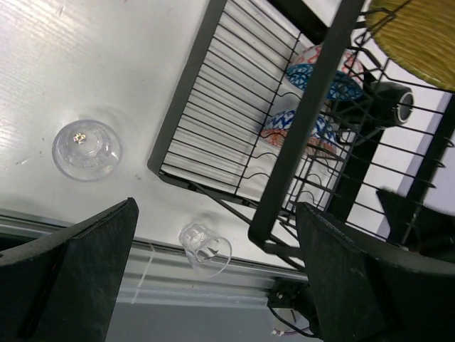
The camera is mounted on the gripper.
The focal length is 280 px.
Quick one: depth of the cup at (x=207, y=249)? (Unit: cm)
47.8 cm

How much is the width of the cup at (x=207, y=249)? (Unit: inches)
2.8 in

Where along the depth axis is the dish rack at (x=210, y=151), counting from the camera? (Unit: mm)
426 mm

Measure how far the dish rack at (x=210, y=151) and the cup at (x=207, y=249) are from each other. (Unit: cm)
17.3 cm

